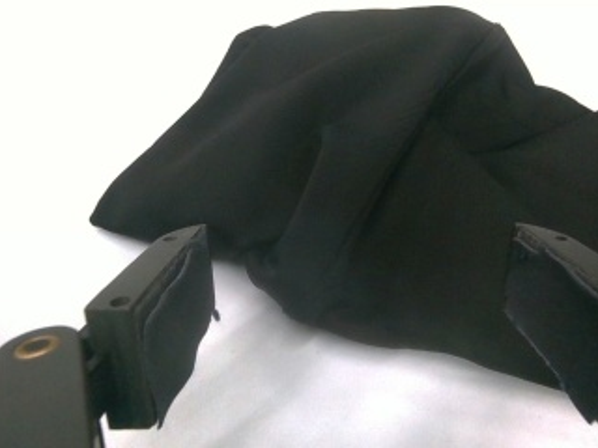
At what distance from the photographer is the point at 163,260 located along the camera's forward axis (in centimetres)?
8.0

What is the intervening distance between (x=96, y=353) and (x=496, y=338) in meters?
0.116

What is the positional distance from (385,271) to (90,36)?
186mm

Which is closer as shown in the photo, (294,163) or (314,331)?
(314,331)

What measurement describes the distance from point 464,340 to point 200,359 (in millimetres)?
85

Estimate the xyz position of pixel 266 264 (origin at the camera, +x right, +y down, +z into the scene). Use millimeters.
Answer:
(-11, 13, 136)

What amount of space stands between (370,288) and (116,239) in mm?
90

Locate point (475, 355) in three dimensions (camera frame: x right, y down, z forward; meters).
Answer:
(0.057, 0.043, 0.128)

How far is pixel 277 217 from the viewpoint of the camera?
0.474 ft

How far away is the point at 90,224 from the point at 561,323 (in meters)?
0.149

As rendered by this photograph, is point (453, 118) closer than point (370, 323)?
No

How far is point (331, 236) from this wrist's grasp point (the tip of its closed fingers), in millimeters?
27

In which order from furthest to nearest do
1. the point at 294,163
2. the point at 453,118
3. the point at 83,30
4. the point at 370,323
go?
the point at 83,30, the point at 453,118, the point at 294,163, the point at 370,323

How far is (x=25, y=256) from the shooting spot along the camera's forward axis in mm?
143

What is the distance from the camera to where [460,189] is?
0.168m

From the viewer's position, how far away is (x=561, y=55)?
0.799ft

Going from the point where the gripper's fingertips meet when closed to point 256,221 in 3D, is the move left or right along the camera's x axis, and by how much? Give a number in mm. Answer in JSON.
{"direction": "left", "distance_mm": 30}

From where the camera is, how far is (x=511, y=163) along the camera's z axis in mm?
181

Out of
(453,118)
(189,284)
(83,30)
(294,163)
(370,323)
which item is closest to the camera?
(189,284)

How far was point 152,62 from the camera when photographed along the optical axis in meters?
0.200

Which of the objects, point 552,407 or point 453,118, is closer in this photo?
point 552,407

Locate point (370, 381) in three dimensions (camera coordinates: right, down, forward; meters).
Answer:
(0.024, 0.052, 0.132)

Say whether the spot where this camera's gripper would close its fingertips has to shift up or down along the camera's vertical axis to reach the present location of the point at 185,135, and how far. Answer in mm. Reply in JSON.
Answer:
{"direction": "up", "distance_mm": 43}

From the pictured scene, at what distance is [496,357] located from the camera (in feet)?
0.419

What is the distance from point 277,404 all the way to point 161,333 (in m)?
0.067

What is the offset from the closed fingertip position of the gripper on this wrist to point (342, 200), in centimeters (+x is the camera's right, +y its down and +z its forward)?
(0.0, -1.5, 3.2)

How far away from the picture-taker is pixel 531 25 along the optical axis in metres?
0.257
